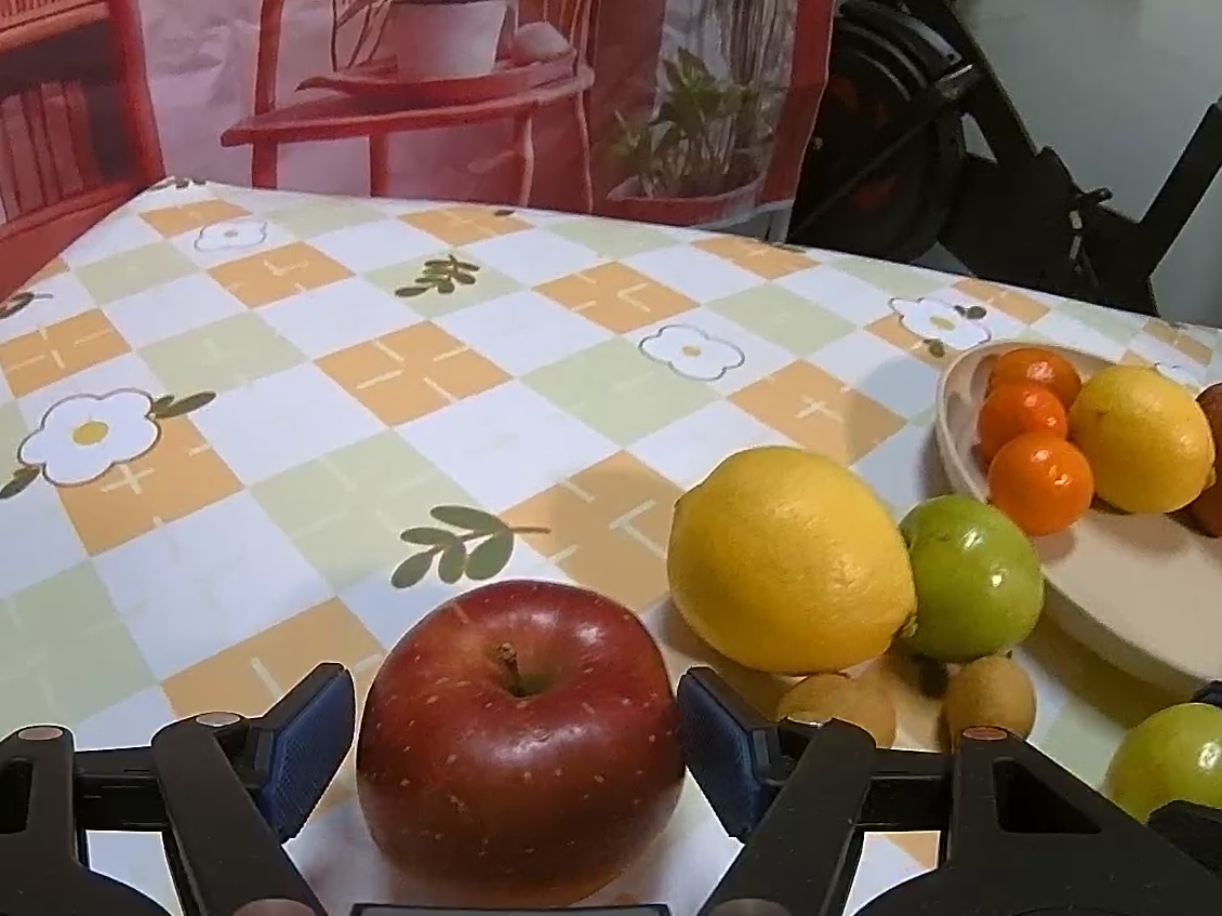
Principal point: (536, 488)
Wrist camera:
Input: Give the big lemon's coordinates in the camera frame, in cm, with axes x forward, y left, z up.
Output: (17.5, -6.2, -1.6)
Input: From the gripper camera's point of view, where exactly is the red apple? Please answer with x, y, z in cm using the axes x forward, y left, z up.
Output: (11.7, -0.1, -3.7)
